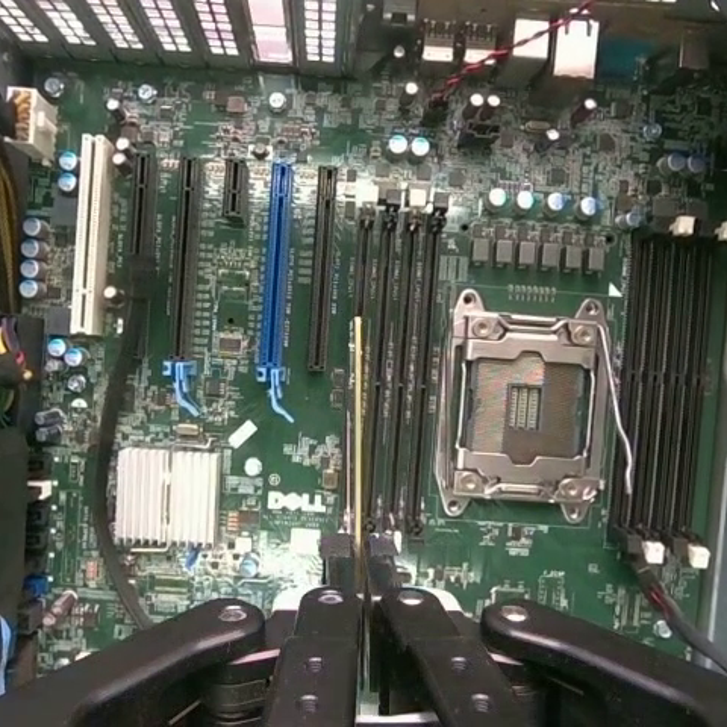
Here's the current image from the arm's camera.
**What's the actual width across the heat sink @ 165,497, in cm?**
about 4.5 cm

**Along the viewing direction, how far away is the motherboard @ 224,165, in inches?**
about 10.6 in

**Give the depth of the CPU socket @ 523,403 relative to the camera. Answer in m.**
about 0.273 m

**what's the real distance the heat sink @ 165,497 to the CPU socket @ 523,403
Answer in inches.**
about 6.6 in

